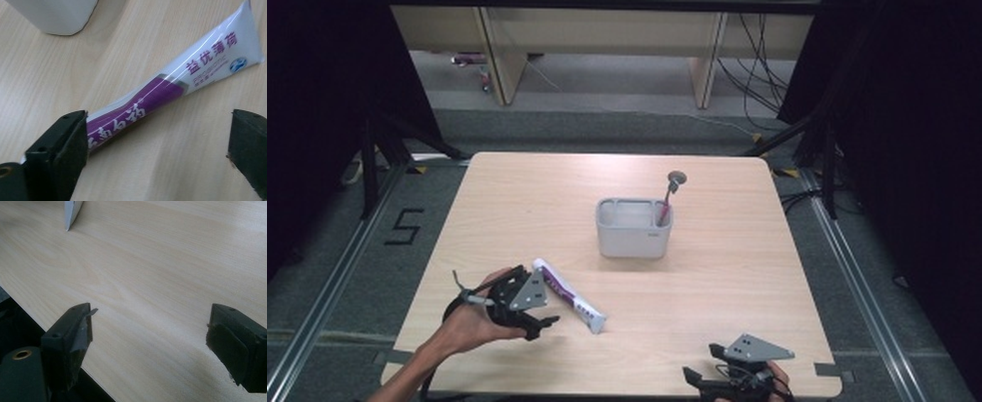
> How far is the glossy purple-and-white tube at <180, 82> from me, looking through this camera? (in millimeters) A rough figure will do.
138 mm
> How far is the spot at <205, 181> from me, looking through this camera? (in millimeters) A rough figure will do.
138 mm
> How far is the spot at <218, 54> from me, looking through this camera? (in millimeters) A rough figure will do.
137 mm
